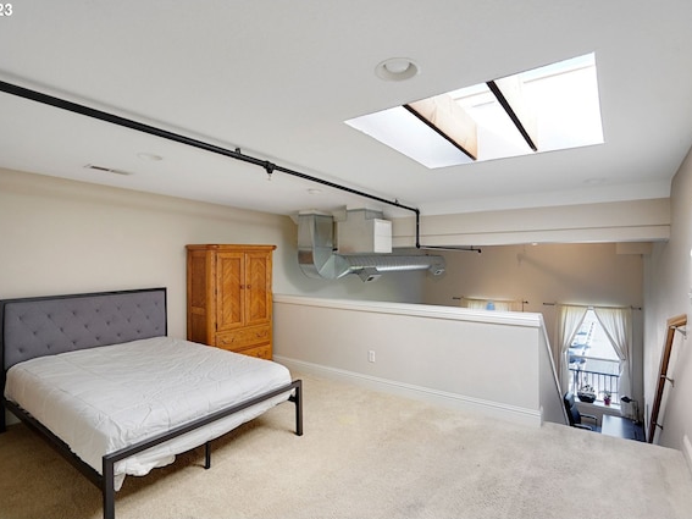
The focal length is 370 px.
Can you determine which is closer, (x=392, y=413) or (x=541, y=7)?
(x=541, y=7)

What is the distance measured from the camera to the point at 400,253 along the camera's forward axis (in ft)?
25.1

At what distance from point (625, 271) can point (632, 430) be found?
118 inches

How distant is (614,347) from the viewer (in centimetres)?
739

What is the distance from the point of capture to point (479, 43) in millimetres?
1315

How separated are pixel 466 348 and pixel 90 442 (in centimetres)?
307

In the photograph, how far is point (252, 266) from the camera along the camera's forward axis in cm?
472

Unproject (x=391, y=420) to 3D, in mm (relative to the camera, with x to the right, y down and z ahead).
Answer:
(416, 1481, 3412)

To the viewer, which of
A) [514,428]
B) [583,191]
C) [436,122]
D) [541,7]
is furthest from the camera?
[583,191]

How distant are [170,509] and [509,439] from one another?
2553mm

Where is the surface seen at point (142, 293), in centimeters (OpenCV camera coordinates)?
(-225, 38, 411)

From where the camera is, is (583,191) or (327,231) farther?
(327,231)

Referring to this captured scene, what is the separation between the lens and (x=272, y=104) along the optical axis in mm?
1842

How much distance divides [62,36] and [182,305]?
12.3 ft

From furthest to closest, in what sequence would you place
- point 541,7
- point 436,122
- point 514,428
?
point 514,428, point 436,122, point 541,7

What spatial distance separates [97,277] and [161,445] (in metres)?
2.37

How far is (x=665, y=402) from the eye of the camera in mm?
3609

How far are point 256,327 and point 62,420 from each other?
257 centimetres

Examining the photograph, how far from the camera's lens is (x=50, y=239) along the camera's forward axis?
3542 millimetres

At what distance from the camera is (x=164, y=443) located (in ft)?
7.39

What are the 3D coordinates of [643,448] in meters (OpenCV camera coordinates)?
(2.30, 1.46, 2.85)

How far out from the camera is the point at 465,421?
11.1ft
